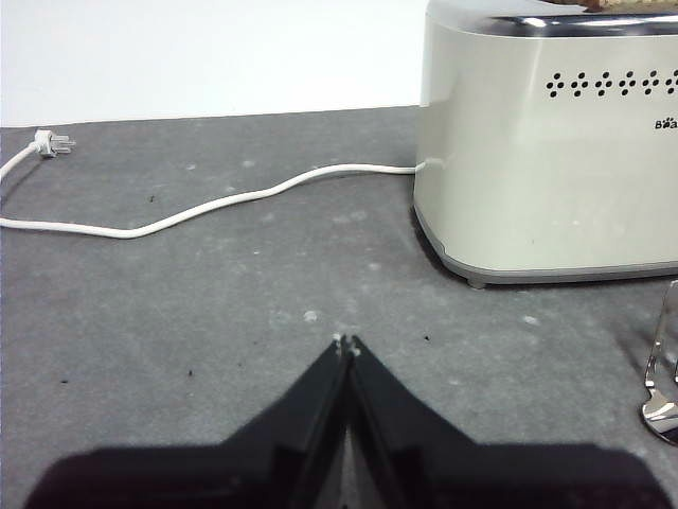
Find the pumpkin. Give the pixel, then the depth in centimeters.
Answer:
not in frame
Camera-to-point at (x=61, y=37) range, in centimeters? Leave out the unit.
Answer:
67.0
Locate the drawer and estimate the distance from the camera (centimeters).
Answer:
drawer not found
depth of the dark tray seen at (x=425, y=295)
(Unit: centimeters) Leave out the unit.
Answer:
not in frame
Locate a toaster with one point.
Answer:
(x=546, y=148)
